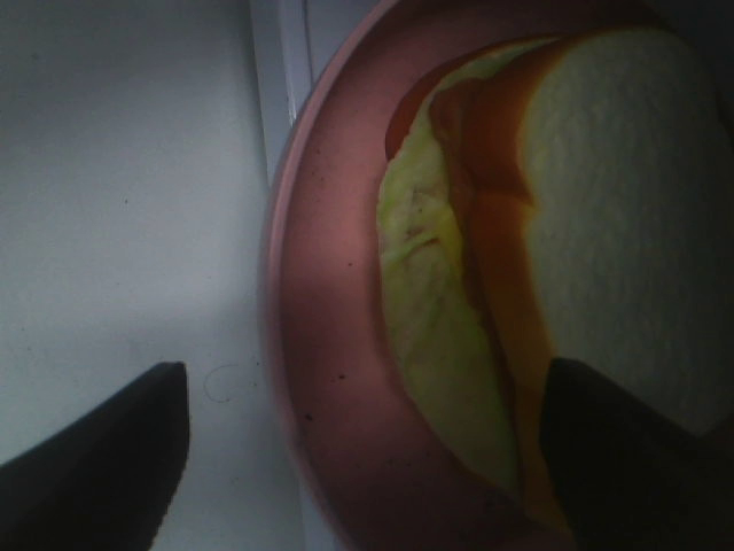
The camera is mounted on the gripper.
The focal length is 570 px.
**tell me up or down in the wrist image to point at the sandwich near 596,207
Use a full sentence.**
From the wrist cam's viewpoint, getting the tool on the sandwich near 596,207 means going up.

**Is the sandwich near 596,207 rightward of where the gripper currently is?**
yes

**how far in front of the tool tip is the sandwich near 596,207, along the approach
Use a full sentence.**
In the pointing direction, the distance still to close between the jaws and the sandwich near 596,207 is 5 cm.

